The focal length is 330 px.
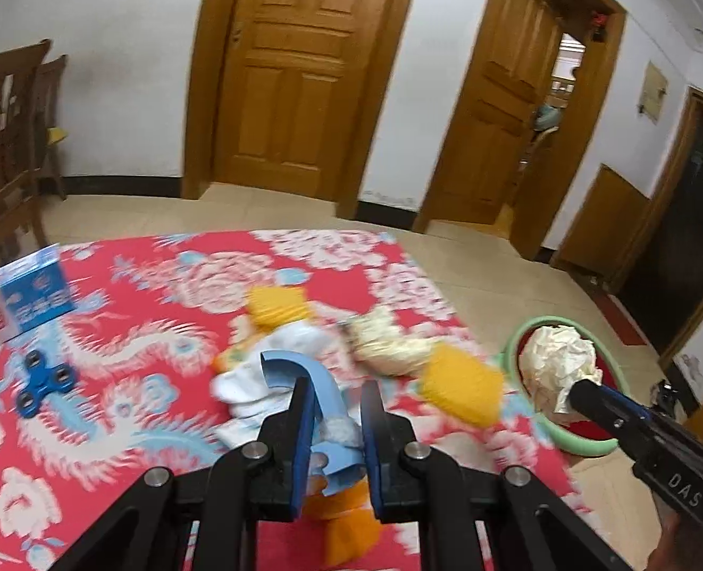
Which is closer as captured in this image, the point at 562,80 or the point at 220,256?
the point at 220,256

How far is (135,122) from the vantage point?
1317 mm

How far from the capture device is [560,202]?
71.36 inches

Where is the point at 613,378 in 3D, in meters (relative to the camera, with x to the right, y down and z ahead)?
(0.441, 0.147, 0.402)

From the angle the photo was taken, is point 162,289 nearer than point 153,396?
No

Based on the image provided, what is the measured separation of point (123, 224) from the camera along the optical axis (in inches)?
52.34

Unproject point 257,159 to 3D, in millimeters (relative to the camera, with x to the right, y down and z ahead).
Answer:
(-554, -759, 1797)

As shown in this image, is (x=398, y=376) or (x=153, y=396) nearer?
(x=153, y=396)

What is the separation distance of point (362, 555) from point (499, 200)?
2538 millimetres

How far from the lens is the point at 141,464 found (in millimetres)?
170

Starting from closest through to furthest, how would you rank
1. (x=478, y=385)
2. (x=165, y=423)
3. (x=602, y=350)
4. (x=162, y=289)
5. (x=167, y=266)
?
(x=165, y=423) → (x=478, y=385) → (x=162, y=289) → (x=167, y=266) → (x=602, y=350)

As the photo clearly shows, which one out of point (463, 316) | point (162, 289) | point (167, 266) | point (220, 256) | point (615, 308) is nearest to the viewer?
point (162, 289)

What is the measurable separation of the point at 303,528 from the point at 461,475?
0.550 ft

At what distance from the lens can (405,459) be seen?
6.9 centimetres

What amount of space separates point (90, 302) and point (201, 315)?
133 millimetres

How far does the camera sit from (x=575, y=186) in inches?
68.99

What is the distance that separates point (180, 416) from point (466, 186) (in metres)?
2.223

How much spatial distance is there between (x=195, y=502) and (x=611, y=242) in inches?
112.75

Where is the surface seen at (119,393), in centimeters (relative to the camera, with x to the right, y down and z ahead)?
(-18.7, 8.5, 20.6)

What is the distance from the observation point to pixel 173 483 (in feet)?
0.186

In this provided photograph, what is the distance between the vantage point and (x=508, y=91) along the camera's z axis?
1.669m

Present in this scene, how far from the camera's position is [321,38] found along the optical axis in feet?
4.523

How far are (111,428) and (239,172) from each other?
190.3 cm
